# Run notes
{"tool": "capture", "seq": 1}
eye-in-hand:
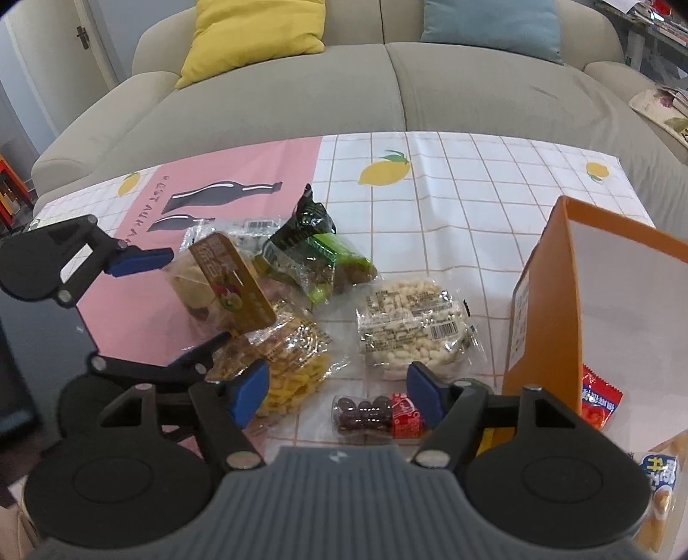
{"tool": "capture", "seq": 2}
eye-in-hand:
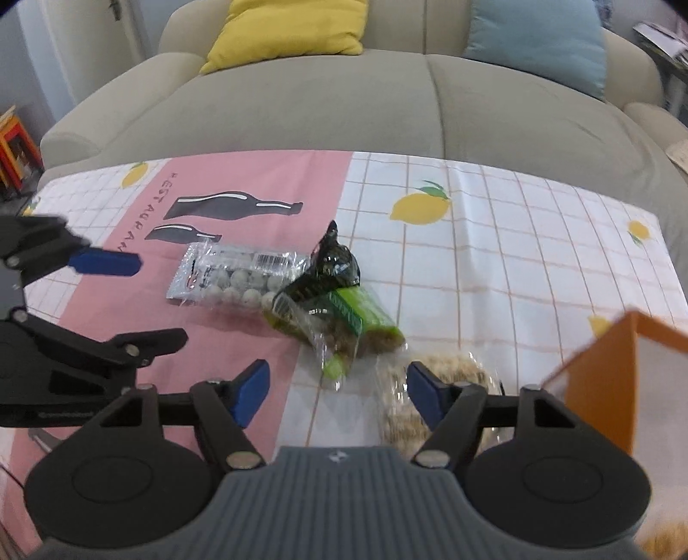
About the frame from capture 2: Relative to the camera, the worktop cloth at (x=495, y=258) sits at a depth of 10.8 inches.
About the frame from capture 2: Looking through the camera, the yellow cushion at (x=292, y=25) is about 24.0 inches away.
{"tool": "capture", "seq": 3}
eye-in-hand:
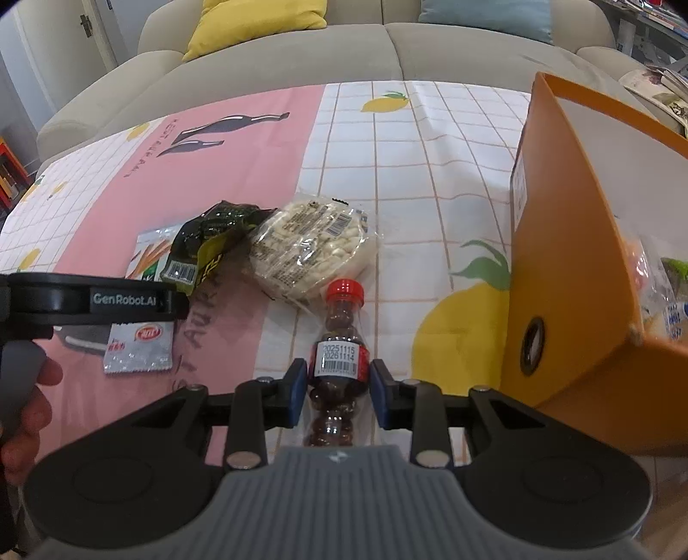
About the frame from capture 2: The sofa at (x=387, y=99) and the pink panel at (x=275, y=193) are 12.2 inches apart.
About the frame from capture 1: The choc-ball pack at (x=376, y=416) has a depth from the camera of 7.4 inches.
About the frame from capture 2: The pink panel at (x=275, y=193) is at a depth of 13.6 inches.
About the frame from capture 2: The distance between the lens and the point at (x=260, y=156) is 15.8 inches.
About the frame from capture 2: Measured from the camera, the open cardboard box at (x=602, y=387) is 4.6 inches away.
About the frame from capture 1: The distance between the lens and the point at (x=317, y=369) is 8.6 inches.
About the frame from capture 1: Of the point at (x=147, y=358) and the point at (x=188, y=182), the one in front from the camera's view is the point at (x=147, y=358).
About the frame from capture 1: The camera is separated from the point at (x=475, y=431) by 2.6 inches.
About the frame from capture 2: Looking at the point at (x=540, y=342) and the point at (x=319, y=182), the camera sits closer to the point at (x=540, y=342).
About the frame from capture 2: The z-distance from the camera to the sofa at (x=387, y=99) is 19.2 inches.
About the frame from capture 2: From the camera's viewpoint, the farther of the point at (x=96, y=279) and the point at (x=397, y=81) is the point at (x=397, y=81).
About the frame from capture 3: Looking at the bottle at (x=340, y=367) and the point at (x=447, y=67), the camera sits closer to the bottle at (x=340, y=367).
